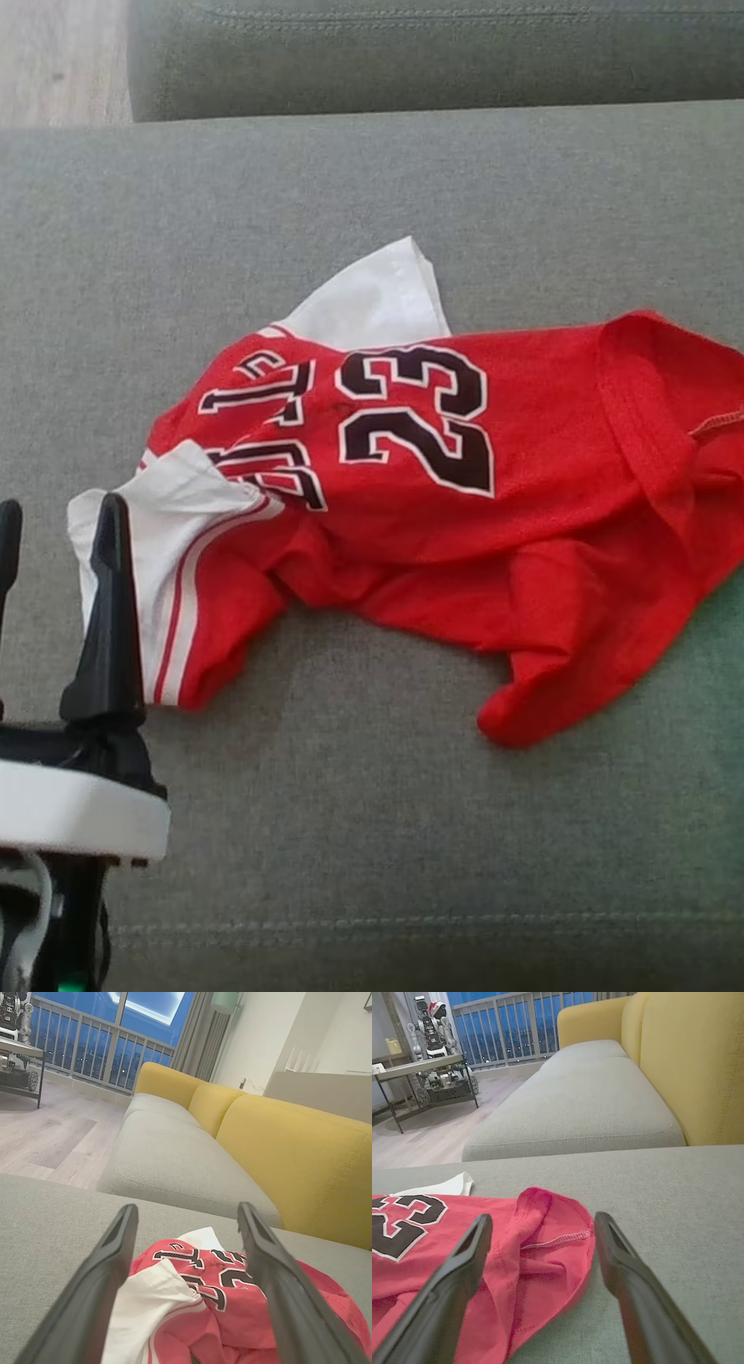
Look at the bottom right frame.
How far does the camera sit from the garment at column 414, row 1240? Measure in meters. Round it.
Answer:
0.20m
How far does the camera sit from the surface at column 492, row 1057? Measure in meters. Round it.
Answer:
3.89m
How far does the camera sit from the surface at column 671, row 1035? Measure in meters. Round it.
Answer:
0.79m
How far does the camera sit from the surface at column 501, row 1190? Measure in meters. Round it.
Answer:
0.34m
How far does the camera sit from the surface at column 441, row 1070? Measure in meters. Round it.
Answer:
2.92m
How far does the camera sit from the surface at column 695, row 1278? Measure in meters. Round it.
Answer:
0.20m
